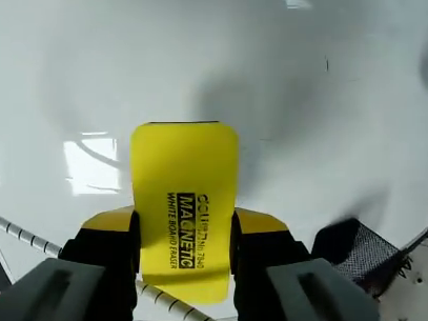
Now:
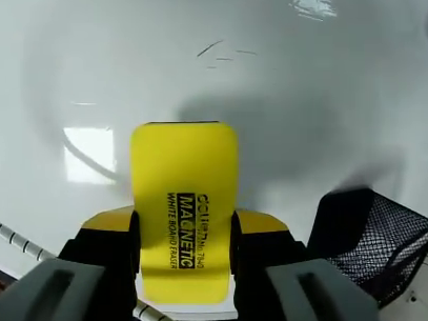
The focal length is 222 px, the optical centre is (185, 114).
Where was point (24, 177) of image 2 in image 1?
hidden
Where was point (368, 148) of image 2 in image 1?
[356, 192]
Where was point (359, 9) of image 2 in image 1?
[359, 78]
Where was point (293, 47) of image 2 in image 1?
[302, 132]
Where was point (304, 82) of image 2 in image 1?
[308, 158]
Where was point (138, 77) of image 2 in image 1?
hidden
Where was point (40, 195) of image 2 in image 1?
hidden
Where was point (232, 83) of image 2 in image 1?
[254, 169]
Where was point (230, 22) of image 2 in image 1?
[253, 120]
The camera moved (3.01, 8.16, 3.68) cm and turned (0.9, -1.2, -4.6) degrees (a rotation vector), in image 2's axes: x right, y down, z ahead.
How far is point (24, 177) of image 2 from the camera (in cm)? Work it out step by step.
In image 1: hidden, so can't triangulate
Depth ≈ 16.2 cm
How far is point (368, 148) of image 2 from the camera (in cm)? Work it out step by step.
In image 1: (356, 192)
Lens distortion: too large to triangulate
Depth ≈ 15.6 cm
